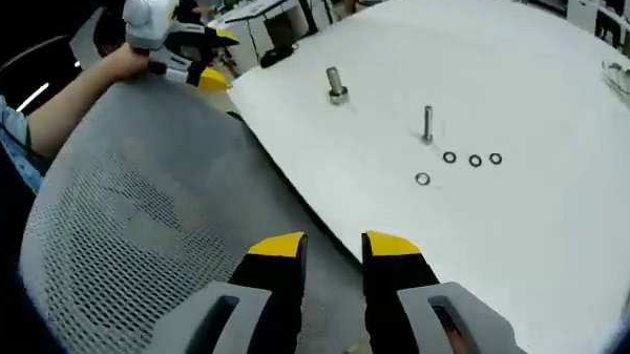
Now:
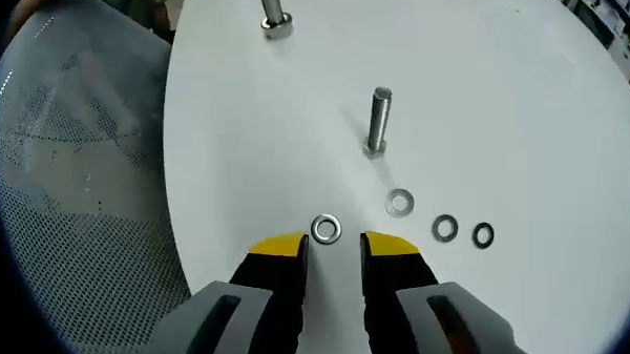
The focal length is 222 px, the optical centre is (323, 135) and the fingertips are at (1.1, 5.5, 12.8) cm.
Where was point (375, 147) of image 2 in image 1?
[428, 138]
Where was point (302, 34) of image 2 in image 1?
[356, 96]
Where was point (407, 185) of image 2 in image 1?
[449, 149]
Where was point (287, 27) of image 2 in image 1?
[346, 95]
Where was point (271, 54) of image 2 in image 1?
[342, 111]
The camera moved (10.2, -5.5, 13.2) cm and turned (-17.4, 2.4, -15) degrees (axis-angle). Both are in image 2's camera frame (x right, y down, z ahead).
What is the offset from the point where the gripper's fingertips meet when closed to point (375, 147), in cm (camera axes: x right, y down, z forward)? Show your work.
In image 1: (428, 138)
Lens distortion: too large to triangulate
Estimated depth ≈ 15.3 cm
Right of the camera = (x − centre x) × depth ÷ focal length = (375 − 323) × 15.3 ÷ 222 = 3.6 cm
Down from the camera = (y − centre y) × depth ÷ focal length = (147 − 135) × 15.3 ÷ 222 = 0.8 cm
From the fingertips = (right, down, depth) − fingertips = (3.6, 0.8, 15.3) − (1.1, 5.5, 12.8) = (2.5, -4.7, 2.5) cm
Would closing now pinch that exact spot? no
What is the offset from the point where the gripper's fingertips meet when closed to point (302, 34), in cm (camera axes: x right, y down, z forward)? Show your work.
In image 1: (356, 96)
Lens distortion: small
With the camera's turn undone = (356, 96) rotated by (17.4, -2.4, 15) degrees = (369, 32)
Disparity in x = 369 − 302 = 67 px
Pixels from centre = 369 − 323 = 46 px
Depth = (focal length × move right − pixels from centre × move ahead) ÷ disparity = (222 × 10.2 − 46 × 13.2) ÷ 67 = (2264.4 − 607.2) ÷ 67 = 1657.2 ÷ 67 = 24.7 cm
Right of the camera ≈ -2.4 cm
Down from the camera ≈ -12.1 cm
From the fingertips = (right, down, depth) − fingertips = (-2.4, -12.1, 24.7) − (1.1, 5.5, 12.8) = (-3.5, -17.6, 11.9) cm
Would closing now pinch that exact spot? no
